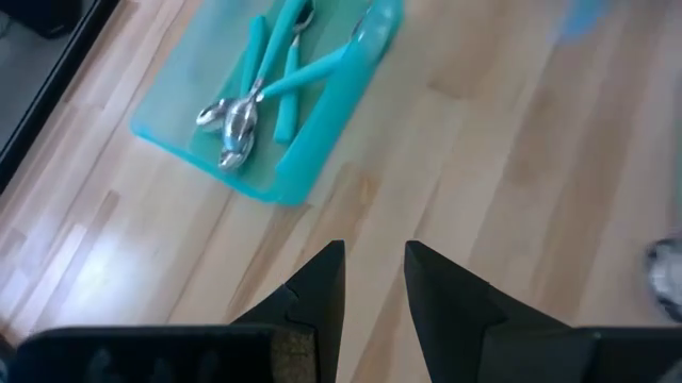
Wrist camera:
Determine the axial distance between the fingertips and the teal handle at (257, 27). Give it in inches. Digits only. -> 13.4
Need the left-right offset of the teal handle at (257, 27) wrt the fingertips. Give it in inches. Digits only. Positive means right. -> -4.4
